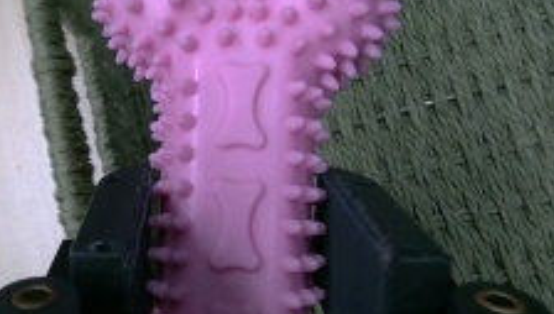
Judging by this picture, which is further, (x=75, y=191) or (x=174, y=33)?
(x=75, y=191)

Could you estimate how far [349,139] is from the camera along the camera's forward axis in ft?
0.81

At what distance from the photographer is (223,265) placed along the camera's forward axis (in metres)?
0.07

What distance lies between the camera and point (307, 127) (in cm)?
8.1

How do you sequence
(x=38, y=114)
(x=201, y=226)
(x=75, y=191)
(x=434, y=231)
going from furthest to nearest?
(x=38, y=114) > (x=434, y=231) > (x=75, y=191) > (x=201, y=226)

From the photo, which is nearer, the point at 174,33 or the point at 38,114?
the point at 174,33

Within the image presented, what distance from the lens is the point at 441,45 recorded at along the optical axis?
0.26m

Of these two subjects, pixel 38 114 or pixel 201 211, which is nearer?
pixel 201 211

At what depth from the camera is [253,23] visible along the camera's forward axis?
3.20 inches

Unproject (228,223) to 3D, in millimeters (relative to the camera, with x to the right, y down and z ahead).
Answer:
(-7, 10, 77)

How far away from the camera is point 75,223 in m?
0.12

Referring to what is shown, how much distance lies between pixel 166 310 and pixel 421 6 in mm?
221

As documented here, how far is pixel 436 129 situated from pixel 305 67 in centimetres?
17.7

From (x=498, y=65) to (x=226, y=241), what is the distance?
0.21 m

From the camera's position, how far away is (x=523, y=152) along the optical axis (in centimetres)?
24.5

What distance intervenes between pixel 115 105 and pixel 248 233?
0.14 m

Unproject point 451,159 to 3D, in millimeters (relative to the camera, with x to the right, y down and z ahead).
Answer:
(72, 1, 244)

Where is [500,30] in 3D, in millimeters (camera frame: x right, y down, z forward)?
(95, -55, 256)

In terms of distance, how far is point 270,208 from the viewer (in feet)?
0.26

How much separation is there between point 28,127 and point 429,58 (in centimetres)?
19.4

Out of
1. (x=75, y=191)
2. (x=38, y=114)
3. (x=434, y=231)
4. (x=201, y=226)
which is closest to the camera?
(x=201, y=226)

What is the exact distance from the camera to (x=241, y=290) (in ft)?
0.25
